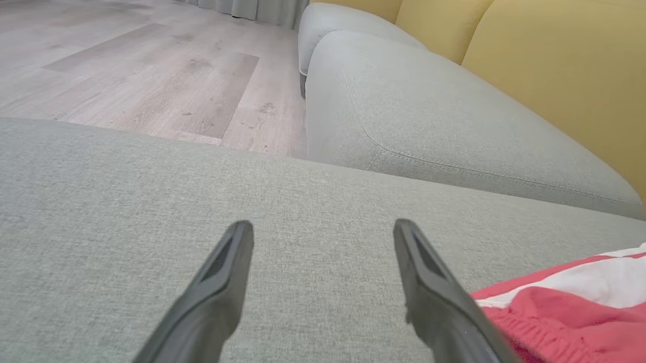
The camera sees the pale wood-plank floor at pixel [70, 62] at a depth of 56.2 inches.
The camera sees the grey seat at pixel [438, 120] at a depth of 24.3 inches.
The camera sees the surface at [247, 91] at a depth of 64.4 inches.
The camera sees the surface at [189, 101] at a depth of 54.1 inches.
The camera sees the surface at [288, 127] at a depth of 54.2 inches.
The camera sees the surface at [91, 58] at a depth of 60.1 inches.
